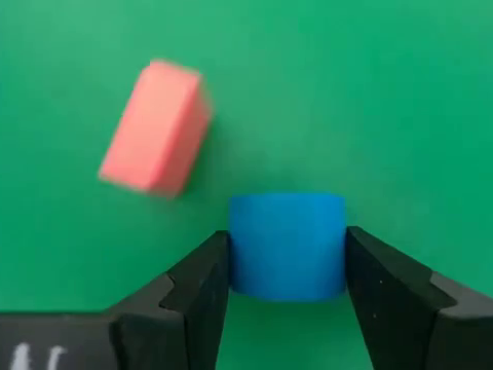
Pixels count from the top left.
Not the length, the width: how wide is the rounded blue block at (286, 245) (metres)?
Answer:
For the rounded blue block at (286, 245), the width is 0.032m.
Compute the norm of the vector from the pink block at (155, 125) to the rounded blue block at (286, 245). (in metres)
Answer:
The distance of the pink block at (155, 125) from the rounded blue block at (286, 245) is about 0.046m.
